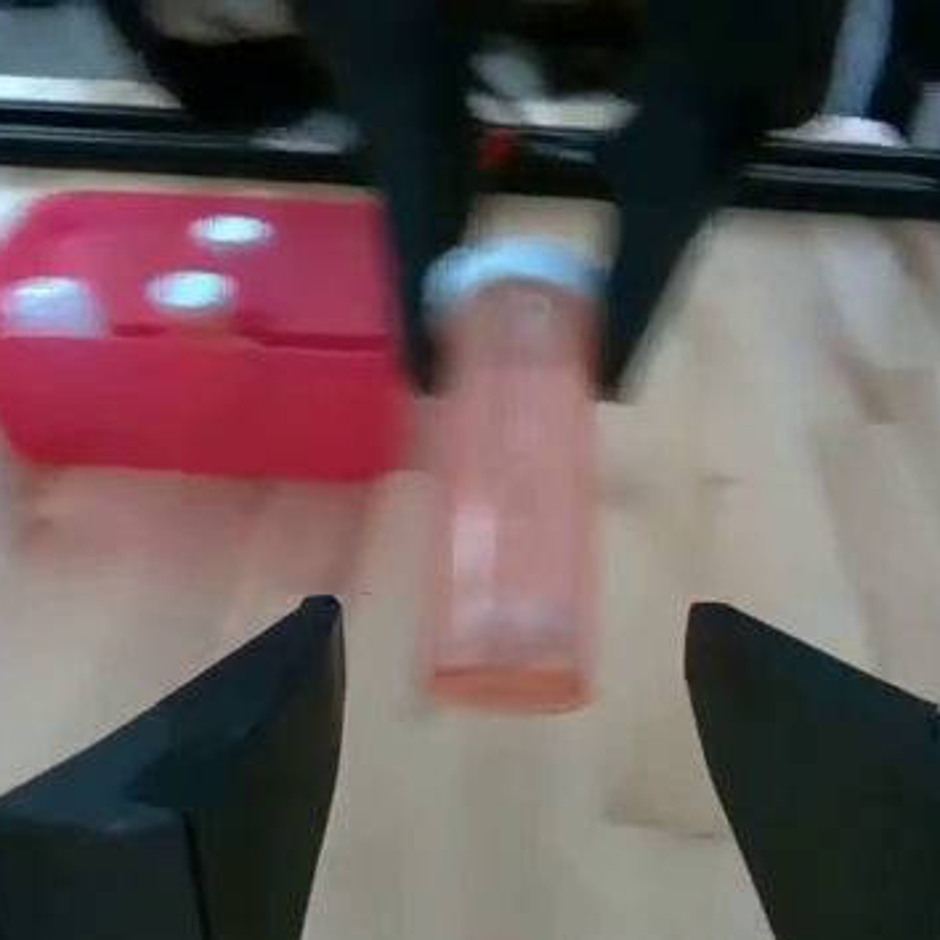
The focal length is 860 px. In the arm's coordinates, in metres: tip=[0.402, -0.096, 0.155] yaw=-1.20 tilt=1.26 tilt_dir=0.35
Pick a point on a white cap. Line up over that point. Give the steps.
White cap: at (521, 256)
Where the gripper would land: (522, 636)
Error right in the image ≈ -0.001 m
Error up in the image ≈ 0.038 m
Image right, in the arm's axes = (cos(yaw), sin(yaw)) = (cos(-1.20), sin(-1.20)) = (0.362, -0.932)
Image up, in the arm's axes = (-sin(yaw), cos(yaw)) = (0.932, 0.362)
Move = error right × image right + error up × image up = -0.001 × (0.362, -0.932) + 0.038 × (0.932, 0.362) = (0.035, 0.015) m
Target = tip + move = (0.402, -0.096) + (0.035, 0.015) = (0.437, -0.081) m
Distance to move = √(0.035² + 0.015²) = 0.038 m
Already lined up (within 0.02 m)? 0.038 ≥ 0.02, so no
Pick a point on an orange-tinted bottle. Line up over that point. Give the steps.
Orange-tinted bottle: at (508, 635)
Where the gripper would land: (522, 636)
Error right in the image ≈ -0.002 m
Error up in the image ≈ -0.006 m
Image right, in the arm's axes = (cos(yaw), sin(yaw)) = (cos(-1.20), sin(-1.20)) = (0.362, -0.932)
Image up, in the arm's axes = (-sin(yaw), cos(yaw)) = (0.932, 0.362)
Move = error right × image right + error up × image up = -0.002 × (0.362, -0.932) + (-0.006) × (0.932, 0.362) = (-0.006, 0.000) m
Target = tip + move = (0.402, -0.096) + (-0.006, 0.000) = (0.396, -0.096) m
Distance to move = √((-0.006)² + 0.000²) = 0.006 m
Already lined up (within 0.02 m)? 0.006 < 0.02, so yes
